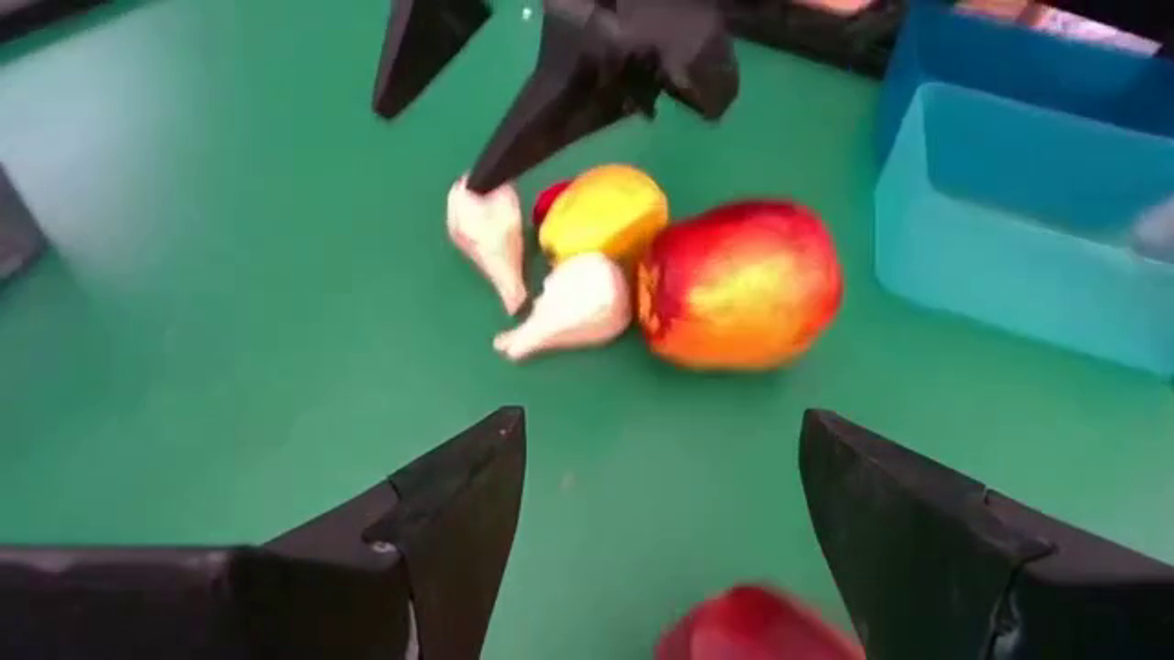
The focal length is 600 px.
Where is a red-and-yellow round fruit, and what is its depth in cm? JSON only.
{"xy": [740, 281], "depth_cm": 23.3}
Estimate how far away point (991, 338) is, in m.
0.320
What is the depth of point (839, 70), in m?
0.496
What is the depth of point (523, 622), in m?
0.201
